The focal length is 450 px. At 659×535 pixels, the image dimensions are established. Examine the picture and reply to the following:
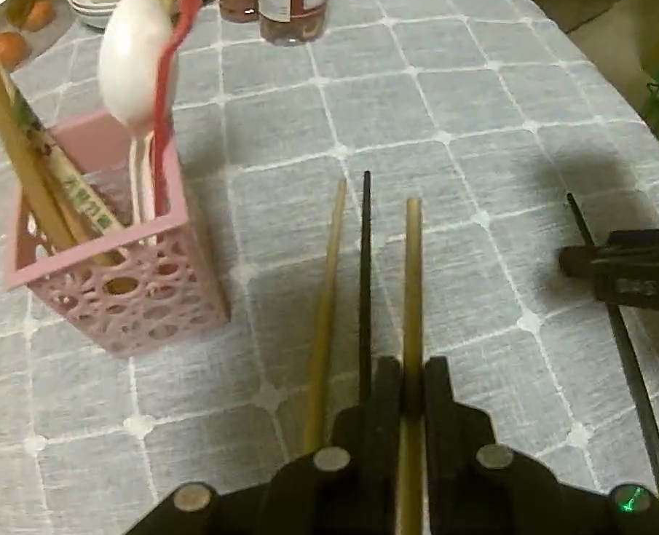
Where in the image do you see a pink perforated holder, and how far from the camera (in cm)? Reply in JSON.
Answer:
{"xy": [127, 269], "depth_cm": 15.6}

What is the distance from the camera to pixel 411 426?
0.109m

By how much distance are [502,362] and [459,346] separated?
0.081 feet

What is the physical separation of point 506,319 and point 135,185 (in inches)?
7.72

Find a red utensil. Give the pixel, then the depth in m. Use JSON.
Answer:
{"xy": [184, 23], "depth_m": 0.128}

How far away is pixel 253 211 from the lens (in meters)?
0.261

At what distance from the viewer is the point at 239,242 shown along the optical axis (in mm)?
252

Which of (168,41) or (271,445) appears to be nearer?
(168,41)

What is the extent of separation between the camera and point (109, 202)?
21.1 centimetres

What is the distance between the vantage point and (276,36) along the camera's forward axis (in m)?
0.327

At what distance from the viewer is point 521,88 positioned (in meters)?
0.314

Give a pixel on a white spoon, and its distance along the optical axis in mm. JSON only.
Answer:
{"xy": [135, 58], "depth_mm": 133}

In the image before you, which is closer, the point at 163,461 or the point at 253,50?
the point at 163,461

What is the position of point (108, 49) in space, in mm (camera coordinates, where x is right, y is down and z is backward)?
(-81, -75, -131)

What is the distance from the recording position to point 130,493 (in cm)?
18.7

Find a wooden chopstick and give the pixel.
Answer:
(411, 269)

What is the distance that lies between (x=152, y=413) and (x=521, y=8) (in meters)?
0.468

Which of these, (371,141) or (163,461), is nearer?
(163,461)

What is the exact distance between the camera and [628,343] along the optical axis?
217mm

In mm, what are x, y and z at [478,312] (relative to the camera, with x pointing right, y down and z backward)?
(80, 25, -231)

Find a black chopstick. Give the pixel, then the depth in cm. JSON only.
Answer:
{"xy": [365, 269], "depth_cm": 24.4}

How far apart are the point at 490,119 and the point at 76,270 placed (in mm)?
281

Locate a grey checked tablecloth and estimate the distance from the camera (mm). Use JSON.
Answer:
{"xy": [466, 130], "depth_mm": 292}
